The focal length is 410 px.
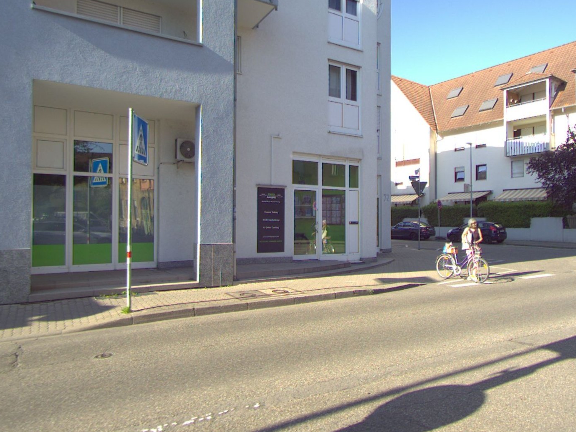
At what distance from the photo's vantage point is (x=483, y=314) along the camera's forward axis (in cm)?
785

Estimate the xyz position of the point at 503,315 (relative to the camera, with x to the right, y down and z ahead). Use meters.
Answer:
(4.03, 1.79, 7.80)

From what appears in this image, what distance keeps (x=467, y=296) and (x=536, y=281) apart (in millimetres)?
3176

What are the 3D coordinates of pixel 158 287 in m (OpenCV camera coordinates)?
(-3.14, 1.67, 9.89)

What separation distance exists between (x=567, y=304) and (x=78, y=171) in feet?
41.4

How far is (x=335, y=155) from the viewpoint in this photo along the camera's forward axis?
13199 millimetres

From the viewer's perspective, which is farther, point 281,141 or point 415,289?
point 281,141

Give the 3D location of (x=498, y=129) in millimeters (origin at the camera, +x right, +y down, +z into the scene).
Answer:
(17445, -6945, 34401)

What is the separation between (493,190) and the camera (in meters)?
34.7

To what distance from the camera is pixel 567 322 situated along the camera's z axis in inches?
295

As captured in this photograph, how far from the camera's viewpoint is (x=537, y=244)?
25.5 metres

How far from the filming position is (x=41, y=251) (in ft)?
29.8

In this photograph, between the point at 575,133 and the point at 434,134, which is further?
the point at 434,134

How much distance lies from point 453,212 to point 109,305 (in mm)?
30391

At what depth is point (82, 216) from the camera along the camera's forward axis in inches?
376

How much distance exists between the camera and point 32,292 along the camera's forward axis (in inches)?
351

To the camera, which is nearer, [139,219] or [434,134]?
[139,219]

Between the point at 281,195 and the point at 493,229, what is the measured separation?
20441 mm

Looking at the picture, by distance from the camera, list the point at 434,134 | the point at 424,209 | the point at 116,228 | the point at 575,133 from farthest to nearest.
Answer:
the point at 434,134 → the point at 424,209 → the point at 575,133 → the point at 116,228

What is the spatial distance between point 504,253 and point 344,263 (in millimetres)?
10325

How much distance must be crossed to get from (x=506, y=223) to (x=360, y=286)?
23.8m

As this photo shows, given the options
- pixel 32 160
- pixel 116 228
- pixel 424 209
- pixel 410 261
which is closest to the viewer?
pixel 32 160

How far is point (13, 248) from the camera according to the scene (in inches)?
284
